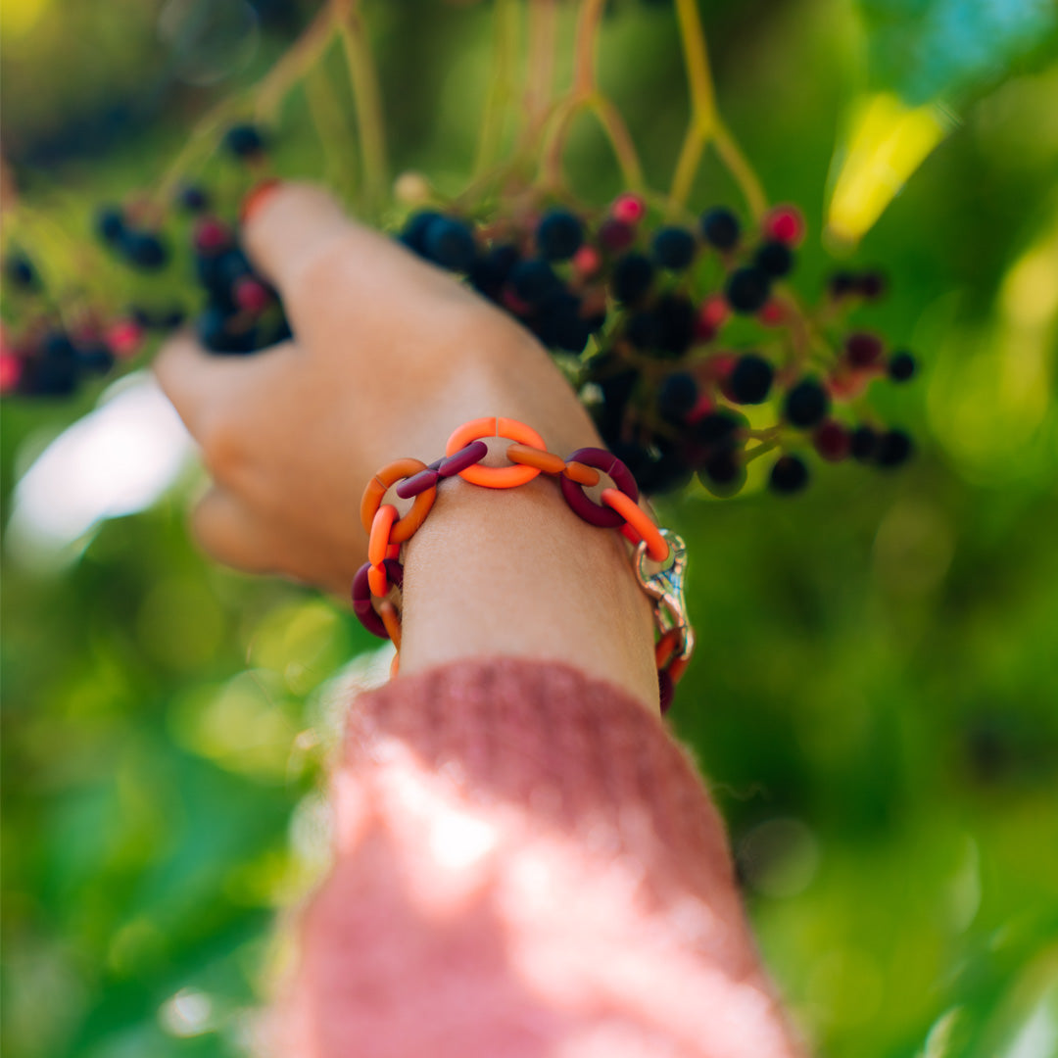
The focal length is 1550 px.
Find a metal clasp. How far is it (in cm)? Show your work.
Position in the image: (668, 591)
Edges: (659, 527), (683, 659)
Span in the image = sqrt((683 - 659)**2 + (659 - 527)**2) = 134 px
Actual span ~ 3.0 cm
Depth = focal length * actual span / span in the image = 1550 * 3.0 / 134 = 34.7 cm
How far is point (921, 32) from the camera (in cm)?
39.6
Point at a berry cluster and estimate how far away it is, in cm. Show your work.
Position in the image: (684, 334)
Edges: (412, 216), (908, 440)
Span in the image = sqrt((908 - 412)**2 + (440 - 216)**2) = 544 px
Actual span ~ 15.4 cm
Depth = focal length * actual span / span in the image = 1550 * 15.4 / 544 = 43.9 cm
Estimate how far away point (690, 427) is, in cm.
42.8
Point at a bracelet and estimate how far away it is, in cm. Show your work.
Position in the image: (514, 476)
Edges: (361, 499), (686, 562)
Span in the image = sqrt((686 - 361)**2 + (562 - 499)**2) = 331 px
Actual span ~ 7.2 cm
Depth = focal length * actual span / span in the image = 1550 * 7.2 / 331 = 33.7 cm
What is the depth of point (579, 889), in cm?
25.3
